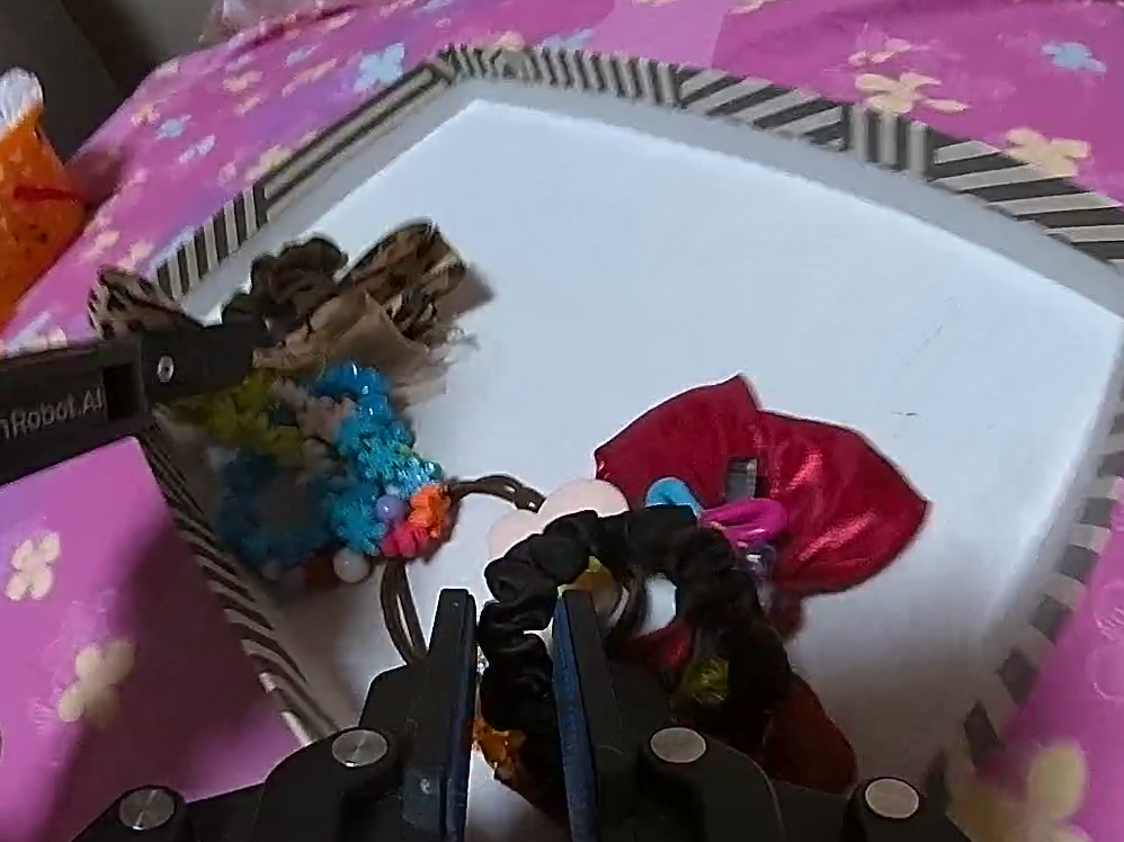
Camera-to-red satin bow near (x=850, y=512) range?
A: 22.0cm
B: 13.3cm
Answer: B: 13.3cm
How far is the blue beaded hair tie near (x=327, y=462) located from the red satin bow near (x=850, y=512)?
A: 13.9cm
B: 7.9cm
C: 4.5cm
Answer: A: 13.9cm
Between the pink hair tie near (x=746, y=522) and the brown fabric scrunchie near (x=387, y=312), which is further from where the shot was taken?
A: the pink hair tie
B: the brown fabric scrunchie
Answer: B: the brown fabric scrunchie
